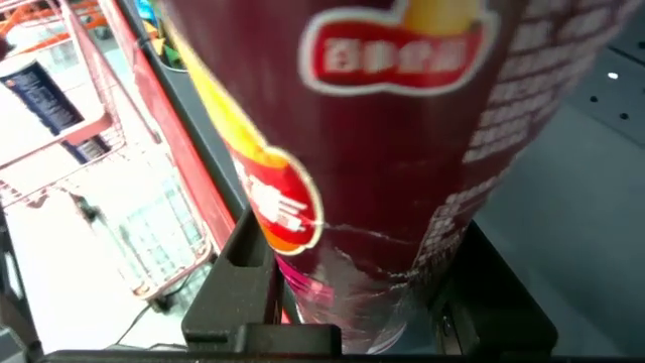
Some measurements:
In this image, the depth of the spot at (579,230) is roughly 22.7 cm.
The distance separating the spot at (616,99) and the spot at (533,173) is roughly 9.3 cm.
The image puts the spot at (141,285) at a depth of 117.3 cm.
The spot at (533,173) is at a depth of 25.5 cm.
